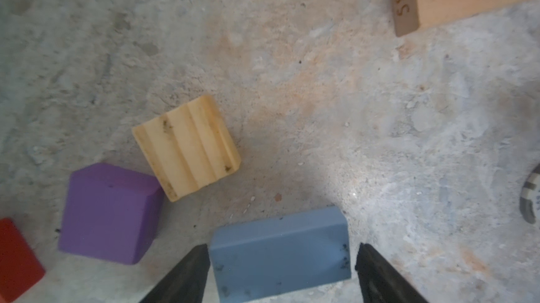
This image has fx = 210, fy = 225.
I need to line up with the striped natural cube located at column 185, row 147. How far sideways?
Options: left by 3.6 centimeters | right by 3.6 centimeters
left by 3.6 centimeters

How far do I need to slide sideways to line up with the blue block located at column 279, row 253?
Left by 0.1 centimeters

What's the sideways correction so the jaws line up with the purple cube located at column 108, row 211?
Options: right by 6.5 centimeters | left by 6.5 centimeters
left by 6.5 centimeters

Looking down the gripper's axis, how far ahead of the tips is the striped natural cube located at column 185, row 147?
0.8 centimeters

